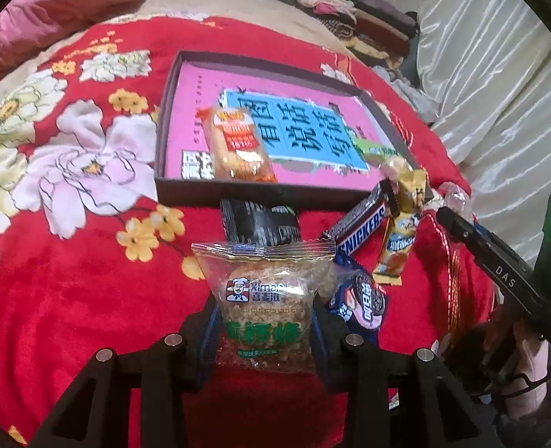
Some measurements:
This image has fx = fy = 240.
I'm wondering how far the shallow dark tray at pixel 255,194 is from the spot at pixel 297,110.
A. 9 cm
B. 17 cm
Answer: B
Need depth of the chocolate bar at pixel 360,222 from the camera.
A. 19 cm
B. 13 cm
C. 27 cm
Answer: A
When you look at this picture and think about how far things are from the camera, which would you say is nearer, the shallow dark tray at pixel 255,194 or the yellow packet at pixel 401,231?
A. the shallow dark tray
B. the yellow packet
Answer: A
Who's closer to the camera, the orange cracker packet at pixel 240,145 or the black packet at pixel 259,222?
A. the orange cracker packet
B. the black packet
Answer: B
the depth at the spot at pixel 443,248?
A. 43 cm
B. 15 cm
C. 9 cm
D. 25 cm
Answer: D
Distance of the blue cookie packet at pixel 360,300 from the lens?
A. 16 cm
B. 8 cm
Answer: A
